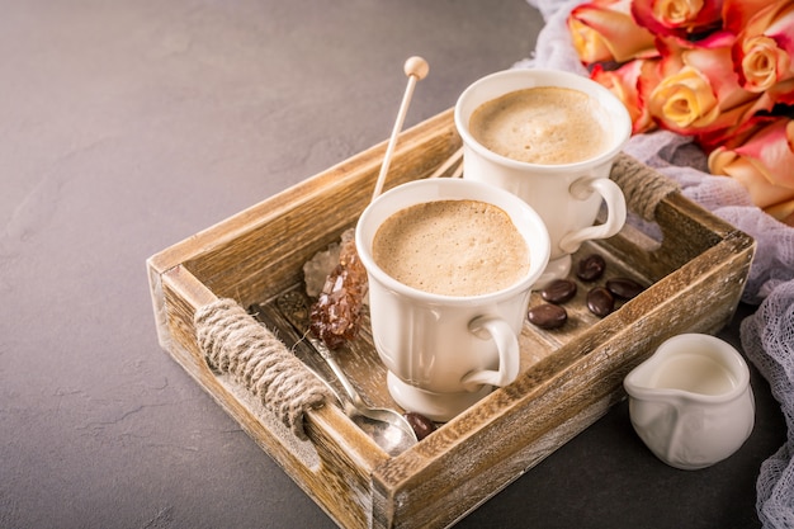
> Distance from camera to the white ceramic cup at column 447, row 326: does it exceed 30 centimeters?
Yes
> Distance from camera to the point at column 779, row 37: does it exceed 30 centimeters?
Yes
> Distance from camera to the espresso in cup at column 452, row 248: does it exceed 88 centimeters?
No
